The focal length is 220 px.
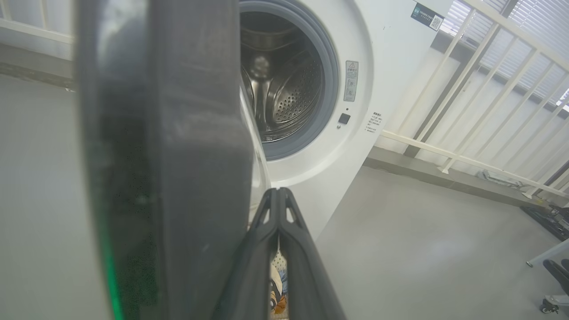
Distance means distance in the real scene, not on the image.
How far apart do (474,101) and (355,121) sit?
1.381 meters

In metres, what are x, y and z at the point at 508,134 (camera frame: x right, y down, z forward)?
(1.598, -0.143, 1.494)

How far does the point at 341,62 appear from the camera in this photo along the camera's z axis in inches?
16.51

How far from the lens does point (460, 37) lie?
1.181 metres

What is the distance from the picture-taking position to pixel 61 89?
3.339 feet

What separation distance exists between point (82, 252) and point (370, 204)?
1.050 metres

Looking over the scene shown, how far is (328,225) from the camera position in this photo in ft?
2.747

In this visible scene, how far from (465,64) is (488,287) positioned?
1.206 m

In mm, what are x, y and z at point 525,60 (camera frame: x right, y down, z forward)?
(1451, -568, 1229)

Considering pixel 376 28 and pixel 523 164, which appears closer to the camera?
pixel 376 28

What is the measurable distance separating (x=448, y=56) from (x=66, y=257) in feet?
6.072

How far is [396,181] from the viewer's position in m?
1.357

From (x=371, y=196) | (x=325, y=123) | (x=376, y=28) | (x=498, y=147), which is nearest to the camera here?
(x=376, y=28)

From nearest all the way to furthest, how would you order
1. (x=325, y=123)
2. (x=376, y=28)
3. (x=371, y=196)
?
1. (x=376, y=28)
2. (x=325, y=123)
3. (x=371, y=196)

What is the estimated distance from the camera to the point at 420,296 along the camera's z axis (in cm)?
69.8

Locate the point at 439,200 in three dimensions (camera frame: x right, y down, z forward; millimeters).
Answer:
(957, 282, 1329)

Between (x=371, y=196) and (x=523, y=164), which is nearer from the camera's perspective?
(x=371, y=196)

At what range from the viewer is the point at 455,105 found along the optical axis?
1.425 meters

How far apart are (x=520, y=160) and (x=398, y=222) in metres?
1.476

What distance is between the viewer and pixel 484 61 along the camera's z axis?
1265mm

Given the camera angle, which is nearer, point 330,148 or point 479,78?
point 330,148

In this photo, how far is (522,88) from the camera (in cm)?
133.4

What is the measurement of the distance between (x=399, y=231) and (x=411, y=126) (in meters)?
0.835
